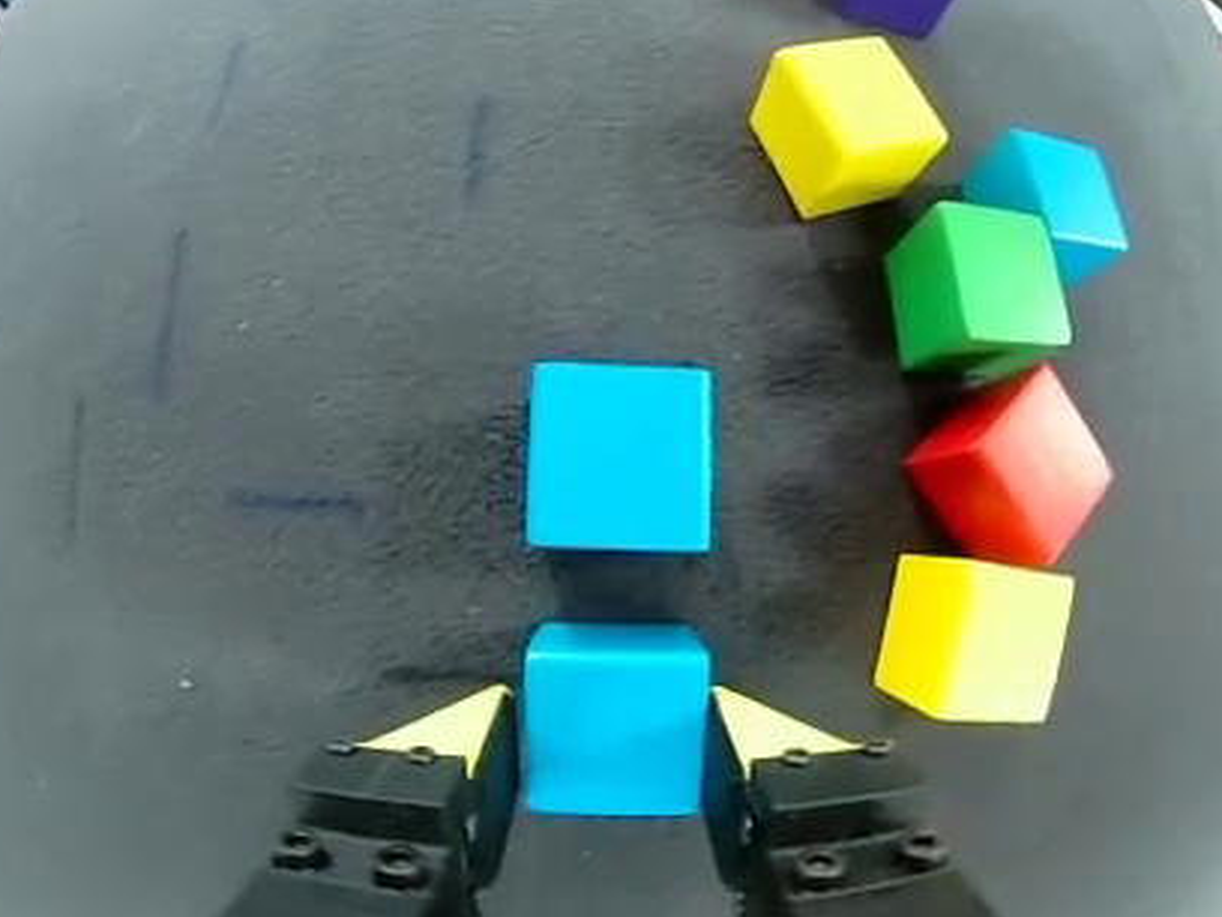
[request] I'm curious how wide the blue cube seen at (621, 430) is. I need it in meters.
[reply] About 0.030 m, judging by the image.
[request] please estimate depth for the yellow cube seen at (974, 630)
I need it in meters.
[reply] 0.099 m.
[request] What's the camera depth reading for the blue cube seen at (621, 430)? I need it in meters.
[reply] Maybe 0.103 m.
